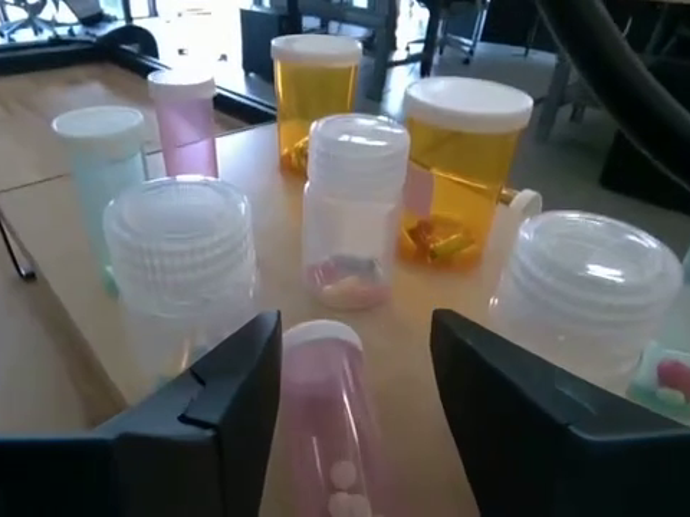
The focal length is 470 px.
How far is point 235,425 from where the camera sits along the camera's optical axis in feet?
0.209

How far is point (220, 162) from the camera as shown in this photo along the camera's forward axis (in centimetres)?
27.8

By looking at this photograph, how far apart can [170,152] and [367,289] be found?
0.107 metres

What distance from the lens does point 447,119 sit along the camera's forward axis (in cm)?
15.6

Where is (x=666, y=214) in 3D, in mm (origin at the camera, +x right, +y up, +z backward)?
(1393, 190, -2087)

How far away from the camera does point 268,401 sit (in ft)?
0.281

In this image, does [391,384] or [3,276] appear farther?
[3,276]

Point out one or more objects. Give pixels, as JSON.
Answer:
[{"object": "white cap", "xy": [324, 333]}]

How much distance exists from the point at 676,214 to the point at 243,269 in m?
2.475

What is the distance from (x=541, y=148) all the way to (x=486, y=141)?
2738 mm

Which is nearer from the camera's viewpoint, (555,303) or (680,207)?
(555,303)

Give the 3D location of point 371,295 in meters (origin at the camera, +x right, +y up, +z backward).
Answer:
(0.010, -0.014, -0.176)

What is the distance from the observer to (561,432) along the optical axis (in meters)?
0.063

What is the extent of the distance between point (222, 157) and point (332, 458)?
0.215m

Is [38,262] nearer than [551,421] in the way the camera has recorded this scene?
No

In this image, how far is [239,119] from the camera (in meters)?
0.471

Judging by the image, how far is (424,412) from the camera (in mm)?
145

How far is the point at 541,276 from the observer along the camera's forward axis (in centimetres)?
10.8
